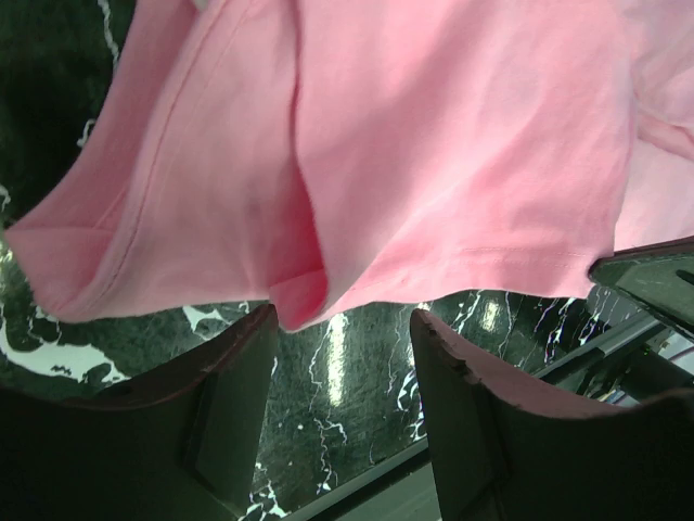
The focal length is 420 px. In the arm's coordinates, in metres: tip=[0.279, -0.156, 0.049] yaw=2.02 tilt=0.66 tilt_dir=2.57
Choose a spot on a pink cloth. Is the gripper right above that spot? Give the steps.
Pink cloth: pixel (326, 157)
Where the gripper would land: (322, 298)
Gap right in the image ≈ 0.010 m
Gap up in the image ≈ 0.049 m
Image right, in the arm's axes = (cos(yaw), sin(yaw)) = (cos(2.02), sin(2.02)) = (-0.434, 0.901)
Image up, in the arm's axes = (-sin(yaw), cos(yaw)) = (-0.901, -0.434)
Move = gap right · image right + gap up · image up = 0.010 · (-0.434, 0.901) + 0.049 · (-0.901, -0.434) = (-0.048, -0.012) m
Target = tip + move = (0.279, -0.156) + (-0.048, -0.012) = (0.231, -0.168) m
Length of the move = √((-0.048)² + (-0.012)²) = 0.049 m
Lined up (within 0.02 m)? 0.049 ≥ 0.02, so no
